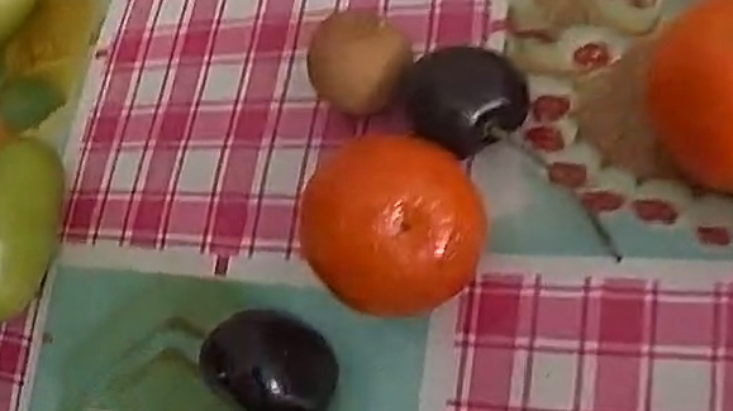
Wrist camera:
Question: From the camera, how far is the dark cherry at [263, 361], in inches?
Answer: 5.7in from the camera.

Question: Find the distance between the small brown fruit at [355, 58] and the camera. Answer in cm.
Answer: Somewhere near 16.8cm.

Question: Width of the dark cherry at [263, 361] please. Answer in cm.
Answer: Around 2.7cm across.

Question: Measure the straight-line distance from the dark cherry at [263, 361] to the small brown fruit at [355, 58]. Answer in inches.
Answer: About 2.7in.

